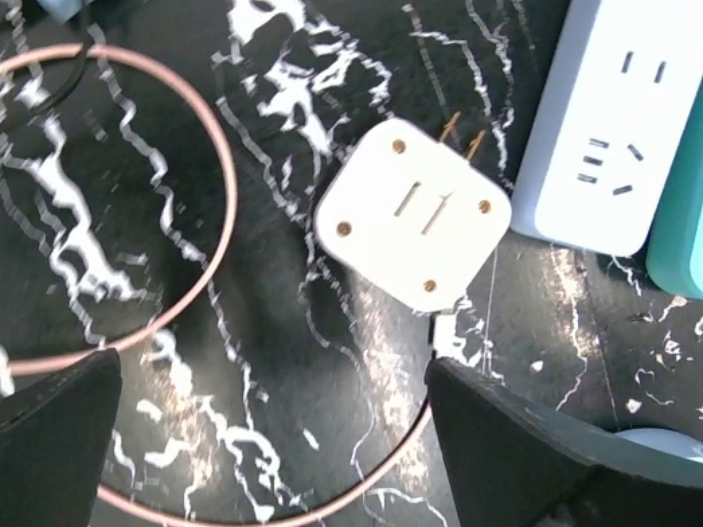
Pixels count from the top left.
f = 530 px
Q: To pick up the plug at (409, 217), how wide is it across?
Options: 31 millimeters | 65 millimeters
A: 65 millimeters
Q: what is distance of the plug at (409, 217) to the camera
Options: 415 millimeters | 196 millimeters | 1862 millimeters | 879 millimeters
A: 196 millimeters
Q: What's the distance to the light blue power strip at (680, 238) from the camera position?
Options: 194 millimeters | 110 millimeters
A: 194 millimeters
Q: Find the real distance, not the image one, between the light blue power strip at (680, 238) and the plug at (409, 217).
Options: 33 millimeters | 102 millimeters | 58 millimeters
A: 102 millimeters
